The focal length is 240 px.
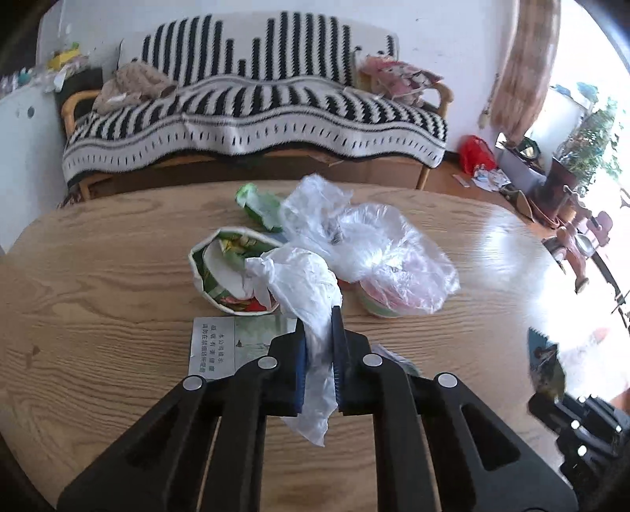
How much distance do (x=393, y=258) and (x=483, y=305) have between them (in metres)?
0.174

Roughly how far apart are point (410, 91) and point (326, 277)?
1098 millimetres

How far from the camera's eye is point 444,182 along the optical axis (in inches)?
58.82

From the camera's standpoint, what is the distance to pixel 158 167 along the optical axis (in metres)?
0.693

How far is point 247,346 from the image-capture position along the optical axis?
6.73 inches

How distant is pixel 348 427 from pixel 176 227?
28.2 cm

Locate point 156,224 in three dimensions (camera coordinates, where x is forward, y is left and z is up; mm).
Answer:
(263, 207, 40)

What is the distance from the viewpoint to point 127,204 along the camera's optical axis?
11.15 inches

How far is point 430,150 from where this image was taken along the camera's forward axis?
0.867m

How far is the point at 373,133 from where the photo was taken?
77.9cm

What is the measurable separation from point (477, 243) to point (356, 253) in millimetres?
276

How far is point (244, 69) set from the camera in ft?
2.912

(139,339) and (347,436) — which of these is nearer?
(347,436)

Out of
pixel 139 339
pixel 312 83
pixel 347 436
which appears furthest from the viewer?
pixel 312 83

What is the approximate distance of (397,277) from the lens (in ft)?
0.551

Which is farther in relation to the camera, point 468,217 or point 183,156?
point 183,156

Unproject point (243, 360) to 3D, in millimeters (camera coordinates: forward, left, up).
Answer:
(162, 54, -78)

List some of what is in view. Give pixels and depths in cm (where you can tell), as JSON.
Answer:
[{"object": "flat box", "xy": [232, 342], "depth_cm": 17.2}, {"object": "wooden table", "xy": [98, 354]}, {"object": "striped blanket", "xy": [252, 114], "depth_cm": 66.2}, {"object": "crumpled white plastic bag", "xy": [302, 292], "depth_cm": 11.3}, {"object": "torn paper bowl", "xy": [224, 271], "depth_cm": 17.3}, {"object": "green wrapper", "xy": [256, 203], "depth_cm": 27.2}]
